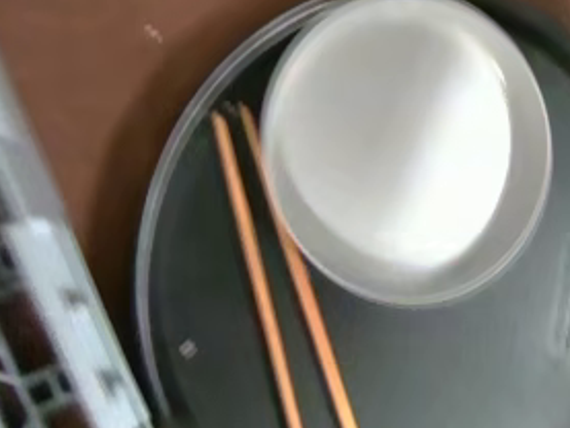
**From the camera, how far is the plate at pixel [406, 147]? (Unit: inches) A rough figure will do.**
Roughly 16 in.

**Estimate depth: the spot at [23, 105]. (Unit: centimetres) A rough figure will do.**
Roughly 37 cm.

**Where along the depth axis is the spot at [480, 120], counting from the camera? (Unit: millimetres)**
Roughly 420 mm.

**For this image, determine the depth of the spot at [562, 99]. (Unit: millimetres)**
Roughly 435 mm.

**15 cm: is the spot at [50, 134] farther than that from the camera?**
Yes.

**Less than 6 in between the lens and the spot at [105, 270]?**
No.

